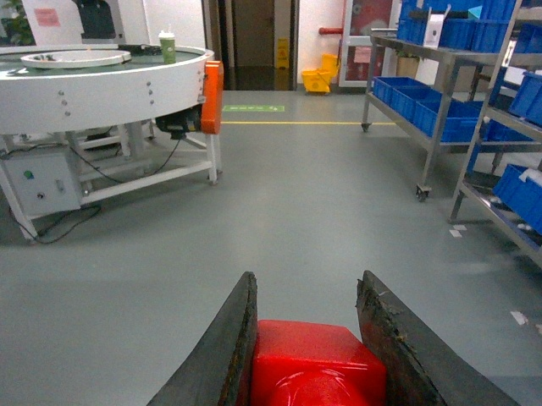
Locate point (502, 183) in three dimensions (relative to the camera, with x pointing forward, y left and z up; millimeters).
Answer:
(1714, -1150, 146)

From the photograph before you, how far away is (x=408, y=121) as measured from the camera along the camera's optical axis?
8.073ft

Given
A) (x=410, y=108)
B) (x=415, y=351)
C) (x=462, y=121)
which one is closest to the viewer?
(x=415, y=351)

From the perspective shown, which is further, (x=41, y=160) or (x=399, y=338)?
(x=41, y=160)

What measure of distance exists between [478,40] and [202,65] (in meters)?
1.67

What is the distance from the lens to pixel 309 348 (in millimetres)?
83

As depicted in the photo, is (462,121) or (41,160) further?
(462,121)

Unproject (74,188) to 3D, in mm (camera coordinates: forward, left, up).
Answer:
(1752, 1039, 122)

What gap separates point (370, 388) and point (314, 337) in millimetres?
27

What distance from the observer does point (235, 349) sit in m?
0.07

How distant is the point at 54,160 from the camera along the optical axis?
165.8 centimetres

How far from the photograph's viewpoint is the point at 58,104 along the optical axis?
1.49 meters

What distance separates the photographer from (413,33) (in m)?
2.59

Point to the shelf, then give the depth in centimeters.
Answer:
(440, 111), 194.5 centimeters

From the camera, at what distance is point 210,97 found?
2.03 meters

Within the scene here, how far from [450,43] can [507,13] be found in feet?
1.48

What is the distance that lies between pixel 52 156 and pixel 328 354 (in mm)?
1935

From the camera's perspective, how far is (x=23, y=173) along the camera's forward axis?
1.63 metres
